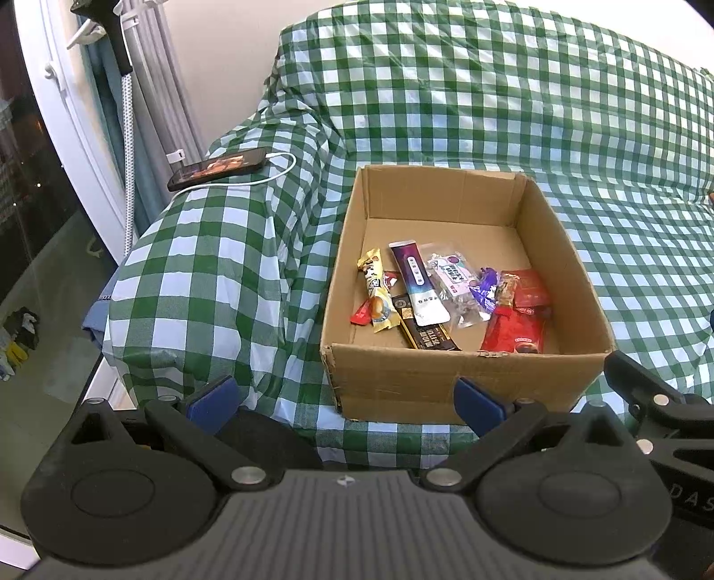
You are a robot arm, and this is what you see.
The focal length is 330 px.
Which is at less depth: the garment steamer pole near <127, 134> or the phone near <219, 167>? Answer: Looks like the phone.
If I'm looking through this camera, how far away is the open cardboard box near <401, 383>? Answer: Somewhere near 29.5 cm.
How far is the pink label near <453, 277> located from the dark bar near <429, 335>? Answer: approx 10.7 cm
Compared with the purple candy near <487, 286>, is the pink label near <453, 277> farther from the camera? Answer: yes
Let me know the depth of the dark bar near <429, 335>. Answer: It's roughly 37.3 cm from the lens.
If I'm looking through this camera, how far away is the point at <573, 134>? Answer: It's 61.0 cm away.
